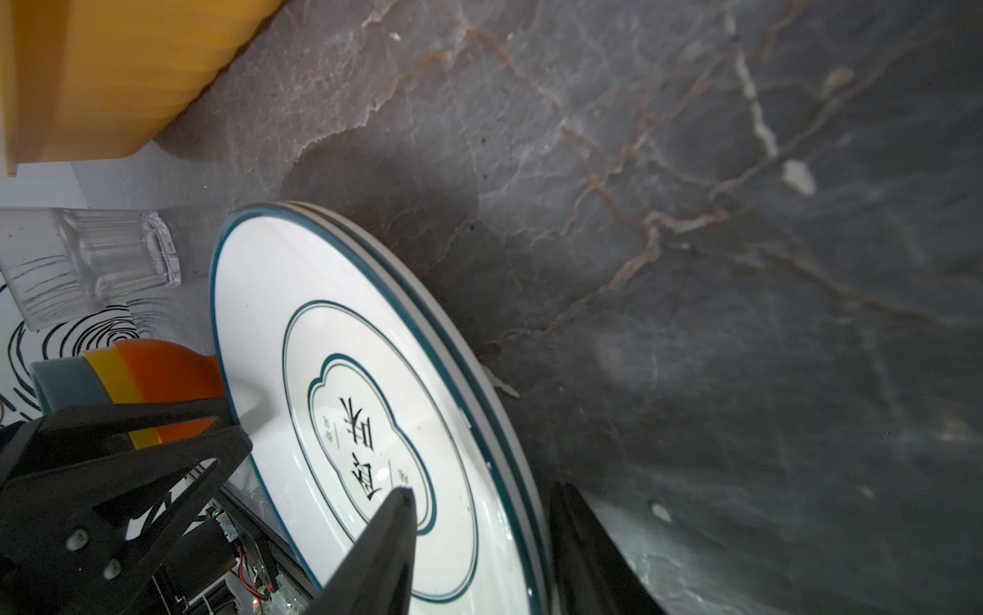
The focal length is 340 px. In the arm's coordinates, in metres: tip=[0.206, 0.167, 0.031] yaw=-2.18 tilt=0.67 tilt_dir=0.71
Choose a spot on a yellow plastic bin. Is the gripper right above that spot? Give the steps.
Yellow plastic bin: at (104, 65)
Spot straight below the gripper: (521, 450)
Gap right in the picture: about -0.136 m
Gap up in the picture: about 0.114 m
Picture right, in the arm's axes = (cos(yaw), sin(yaw)) = (cos(-2.18), sin(-2.18)) = (-0.572, -0.820)
Picture up, in the arm's axes = (-sin(yaw), cos(yaw)) = (0.820, -0.572)
Move = gap right * picture right + gap up * picture up = -0.136 * (-0.572, -0.820) + 0.114 * (0.820, -0.572) = (0.171, 0.046) m
Goal = tip + move = (0.206, 0.167) + (0.171, 0.046) = (0.377, 0.213) m
Distance to move = sqrt(0.171^2 + 0.046^2) = 0.177 m
Lined up (within 0.02 m)? 0.177 >= 0.02, so no
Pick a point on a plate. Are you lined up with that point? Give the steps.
Plate: at (360, 411)
Spot straight below the gripper: (521, 450)
Gap right in the picture: about -0.073 m
Gap up in the picture: about -0.008 m (measured in the arm's xy plane; from this camera angle, the point appears above the landing spot)
Picture right, in the arm's axes = (cos(yaw), sin(yaw)) = (cos(-2.18), sin(-2.18)) = (-0.572, -0.820)
Picture up, in the arm's axes = (-sin(yaw), cos(yaw)) = (0.820, -0.572)
Move = gap right * picture right + gap up * picture up = -0.073 * (-0.572, -0.820) + (-0.008) * (0.820, -0.572) = (0.035, 0.064) m
Goal = tip + move = (0.206, 0.167) + (0.035, 0.064) = (0.241, 0.231) m
Distance to move = sqrt(0.035^2 + 0.064^2) = 0.073 m
Lined up (within 0.02 m)? 0.073 >= 0.02, so no
